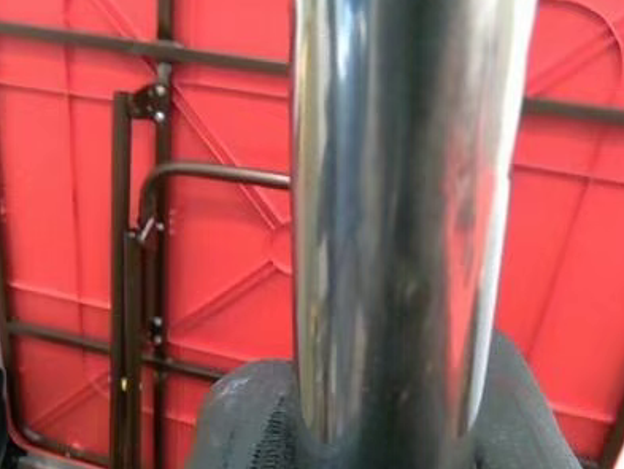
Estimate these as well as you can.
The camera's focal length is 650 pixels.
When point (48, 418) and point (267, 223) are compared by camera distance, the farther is point (48, 418).
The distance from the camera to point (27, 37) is seventy-eight centimetres.
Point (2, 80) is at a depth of eighty-one centimetres.
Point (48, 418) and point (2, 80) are fifty-two centimetres apart.
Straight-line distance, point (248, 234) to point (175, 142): fourteen centimetres.
